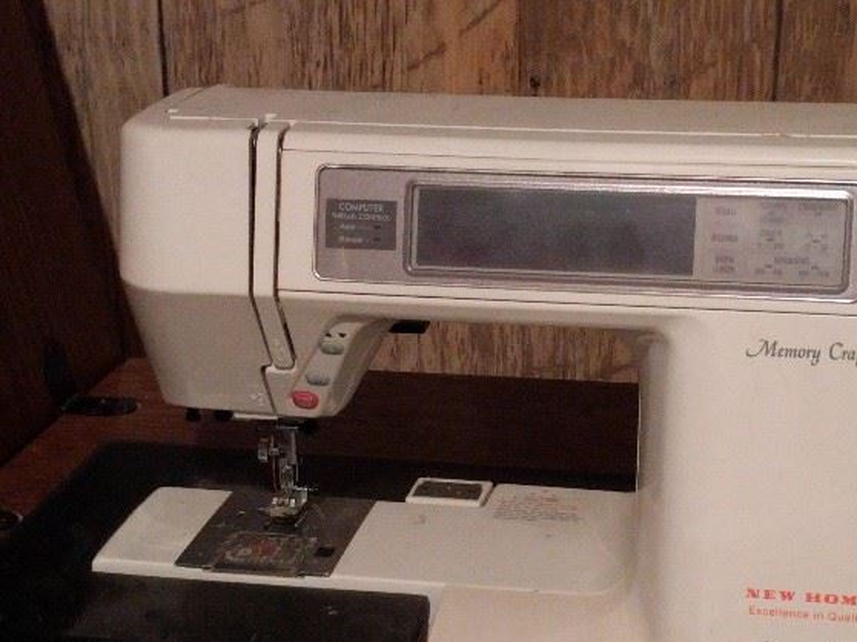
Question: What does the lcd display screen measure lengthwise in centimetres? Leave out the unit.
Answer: 12

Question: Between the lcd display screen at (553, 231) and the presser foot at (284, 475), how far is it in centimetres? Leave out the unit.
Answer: 21

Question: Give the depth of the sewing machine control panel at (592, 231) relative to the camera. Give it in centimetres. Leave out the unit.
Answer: 90

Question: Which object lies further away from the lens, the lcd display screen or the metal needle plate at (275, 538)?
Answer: metal needle plate

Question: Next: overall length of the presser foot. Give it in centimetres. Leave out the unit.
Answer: 5

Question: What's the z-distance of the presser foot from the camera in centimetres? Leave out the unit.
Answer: 103

